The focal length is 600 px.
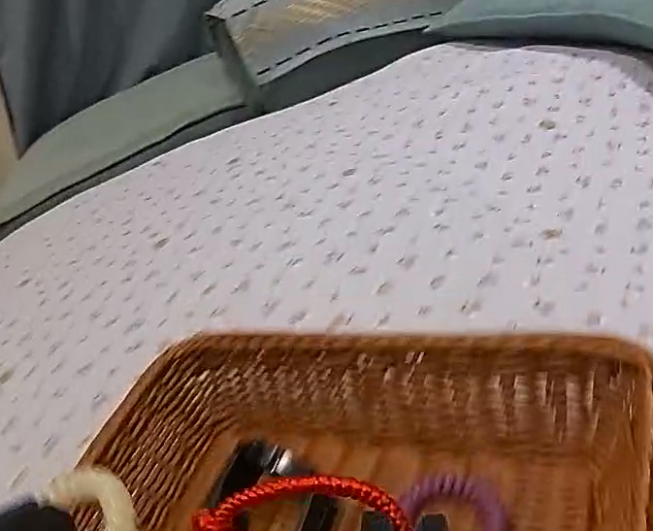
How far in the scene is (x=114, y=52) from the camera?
207.8 cm

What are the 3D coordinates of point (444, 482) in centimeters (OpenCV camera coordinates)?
(5.3, 9.8, 25.4)

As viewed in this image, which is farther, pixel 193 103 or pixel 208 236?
pixel 193 103

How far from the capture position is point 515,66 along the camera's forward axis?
2.604 ft

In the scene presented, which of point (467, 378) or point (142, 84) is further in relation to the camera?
point (142, 84)

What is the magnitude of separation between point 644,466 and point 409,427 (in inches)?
5.38

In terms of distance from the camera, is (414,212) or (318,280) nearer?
(318,280)

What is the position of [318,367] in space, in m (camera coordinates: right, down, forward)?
(-0.004, 0.055, 0.322)

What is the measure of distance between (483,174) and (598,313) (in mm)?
254

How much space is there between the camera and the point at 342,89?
3.350 ft

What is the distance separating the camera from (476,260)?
0.445 meters

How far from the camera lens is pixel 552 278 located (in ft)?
1.319

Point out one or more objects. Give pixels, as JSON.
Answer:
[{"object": "purple spiral hair tie", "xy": [463, 504]}, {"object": "red cord bracelet", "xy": [298, 518]}]

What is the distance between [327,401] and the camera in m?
0.325

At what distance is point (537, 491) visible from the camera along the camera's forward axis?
249 mm

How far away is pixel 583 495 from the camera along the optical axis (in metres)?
0.237

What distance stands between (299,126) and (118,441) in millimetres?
662

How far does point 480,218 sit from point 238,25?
2.395 ft
